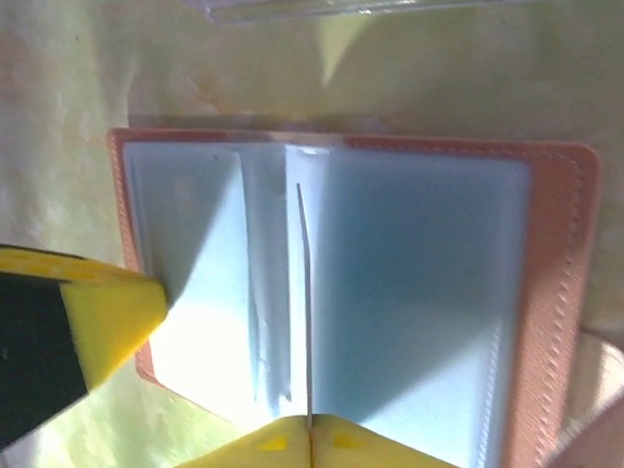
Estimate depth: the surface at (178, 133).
approx. 171 millimeters
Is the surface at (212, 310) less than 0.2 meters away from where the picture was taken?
yes
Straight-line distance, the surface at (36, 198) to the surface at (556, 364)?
approx. 232 millimeters
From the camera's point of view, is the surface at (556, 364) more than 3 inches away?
yes
